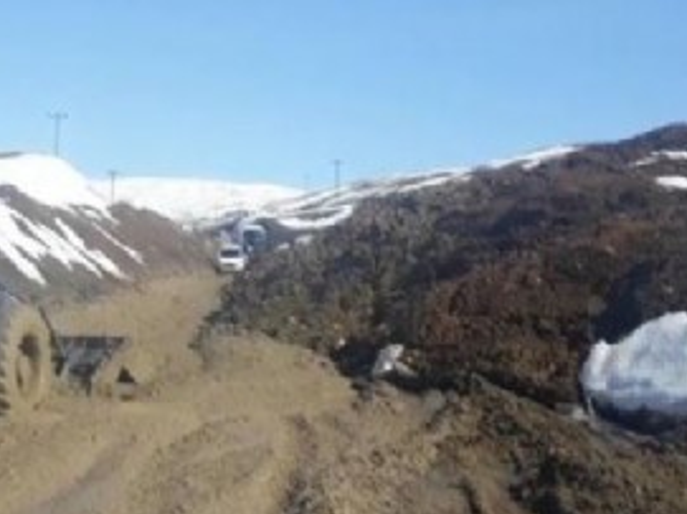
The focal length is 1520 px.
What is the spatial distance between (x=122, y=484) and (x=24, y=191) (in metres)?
41.7

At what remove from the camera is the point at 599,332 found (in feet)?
74.5

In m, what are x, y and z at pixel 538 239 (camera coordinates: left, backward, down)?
(-3.87, -31.12, -0.36)

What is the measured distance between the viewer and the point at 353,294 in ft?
107

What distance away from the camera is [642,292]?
22.4m

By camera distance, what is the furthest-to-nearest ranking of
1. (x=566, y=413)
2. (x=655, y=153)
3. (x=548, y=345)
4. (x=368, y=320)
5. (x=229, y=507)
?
1. (x=655, y=153)
2. (x=368, y=320)
3. (x=548, y=345)
4. (x=566, y=413)
5. (x=229, y=507)

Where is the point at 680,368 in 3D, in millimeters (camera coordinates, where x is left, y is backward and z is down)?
(-4097, -19321, 1360)

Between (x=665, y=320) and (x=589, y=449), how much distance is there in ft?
21.1

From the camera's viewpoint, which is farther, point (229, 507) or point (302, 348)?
point (302, 348)

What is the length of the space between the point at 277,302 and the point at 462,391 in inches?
579

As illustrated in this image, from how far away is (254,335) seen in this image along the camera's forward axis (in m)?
27.0

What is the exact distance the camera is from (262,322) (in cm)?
2982

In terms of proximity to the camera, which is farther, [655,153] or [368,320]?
[655,153]

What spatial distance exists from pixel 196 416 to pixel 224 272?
40.6 m

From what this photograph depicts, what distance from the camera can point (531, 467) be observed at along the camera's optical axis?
45.6 feet

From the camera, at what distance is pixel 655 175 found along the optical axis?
41934mm

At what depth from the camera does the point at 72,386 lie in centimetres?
1624

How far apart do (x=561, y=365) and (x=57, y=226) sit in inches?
1164

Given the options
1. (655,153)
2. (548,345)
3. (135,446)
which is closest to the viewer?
(135,446)

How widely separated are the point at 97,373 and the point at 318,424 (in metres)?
2.66

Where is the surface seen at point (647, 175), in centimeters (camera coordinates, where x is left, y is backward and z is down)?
(-803, -4168, -218)

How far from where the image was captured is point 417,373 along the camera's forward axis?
68.7 feet
